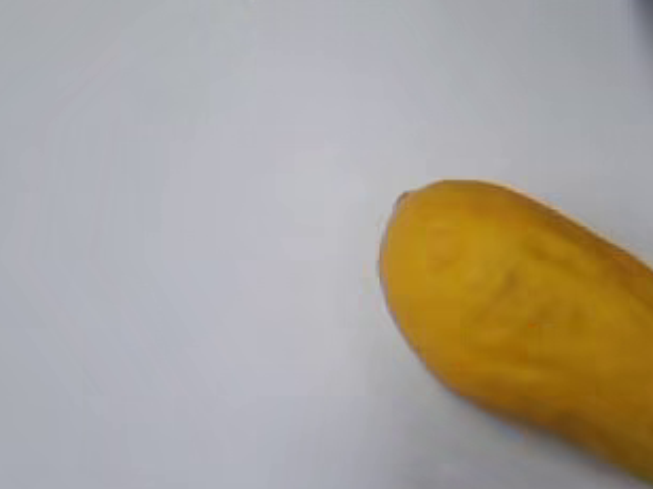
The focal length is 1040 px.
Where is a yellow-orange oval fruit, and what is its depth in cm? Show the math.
Pixel: (531, 314)
Opposite edges: (516, 418), (604, 242)
Span in pixels = sqrt((604 - 516)**2 + (418 - 242)**2) = 197 px
Actual span ~ 5.8 cm
Depth = focal length * actual span / span in pixels = 1040 * 5.8 / 197 = 30.6 cm
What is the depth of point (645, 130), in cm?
34.0
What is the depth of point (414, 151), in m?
0.346
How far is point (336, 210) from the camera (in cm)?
34.8
